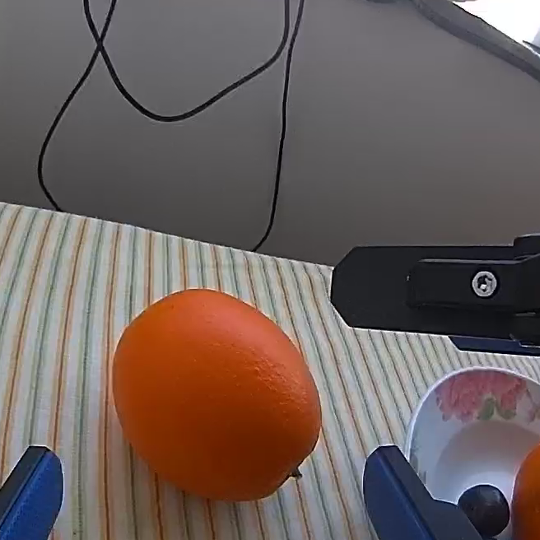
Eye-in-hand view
Question: Suppose the left side of the image were blacked out. Would the part of the white flowered plate at x=472, y=432 be hidden?
[A] yes
[B] no
Answer: B

Question: For the longest reach from an image edge to the white flowered plate at x=472, y=432, should the arm enter from the left or right edge?
[A] left
[B] right
Answer: A

